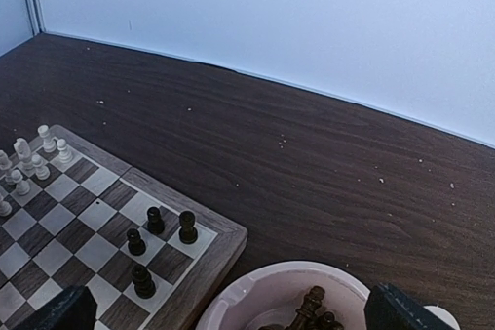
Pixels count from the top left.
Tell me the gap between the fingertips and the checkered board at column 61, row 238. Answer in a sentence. It measures 23.9 cm.
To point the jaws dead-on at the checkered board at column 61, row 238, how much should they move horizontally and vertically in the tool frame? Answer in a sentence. The gripper should go 15.4 cm to the left and 11.1 cm down.
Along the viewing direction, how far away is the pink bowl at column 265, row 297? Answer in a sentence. The depth is 24.0 cm.
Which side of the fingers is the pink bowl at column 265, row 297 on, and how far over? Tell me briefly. Approximately 2.9 cm to the right.
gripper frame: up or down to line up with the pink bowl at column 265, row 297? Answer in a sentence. In gripper coordinates, the vertical direction toward the pink bowl at column 265, row 297 is down.
